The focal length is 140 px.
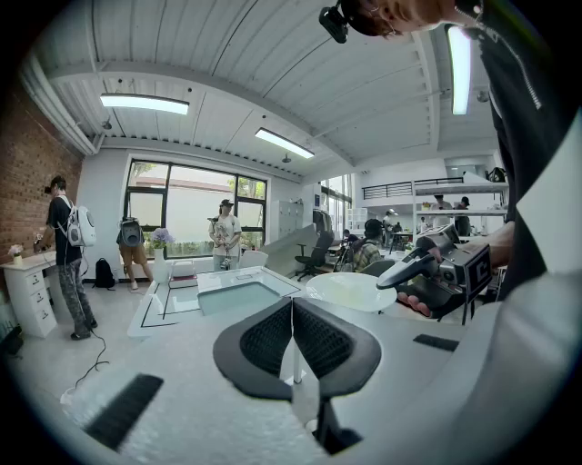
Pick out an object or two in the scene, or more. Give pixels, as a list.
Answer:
- plate [350,291]

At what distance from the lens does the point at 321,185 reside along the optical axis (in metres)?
5.303

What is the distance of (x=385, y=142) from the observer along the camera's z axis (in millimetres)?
2162

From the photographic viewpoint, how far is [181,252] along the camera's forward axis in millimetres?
2639

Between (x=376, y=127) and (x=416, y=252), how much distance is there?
9.074ft

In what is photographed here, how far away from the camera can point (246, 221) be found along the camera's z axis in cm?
371.7

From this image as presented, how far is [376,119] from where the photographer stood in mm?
1640

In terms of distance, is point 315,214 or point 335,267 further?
point 315,214

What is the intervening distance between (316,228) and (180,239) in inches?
152.91

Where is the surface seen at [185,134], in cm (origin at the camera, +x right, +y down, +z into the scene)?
(-207.8, -189.9, 195.7)

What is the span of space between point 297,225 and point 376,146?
280.0 centimetres

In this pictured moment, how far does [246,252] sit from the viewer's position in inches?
62.45

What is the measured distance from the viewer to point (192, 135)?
2.036 m

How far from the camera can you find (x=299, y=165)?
12.128 ft

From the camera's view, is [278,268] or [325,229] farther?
[325,229]

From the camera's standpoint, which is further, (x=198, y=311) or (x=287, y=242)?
(x=287, y=242)

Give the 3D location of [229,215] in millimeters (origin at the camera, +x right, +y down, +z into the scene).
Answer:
(-984, -255, 2076)

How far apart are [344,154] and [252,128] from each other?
2.018m
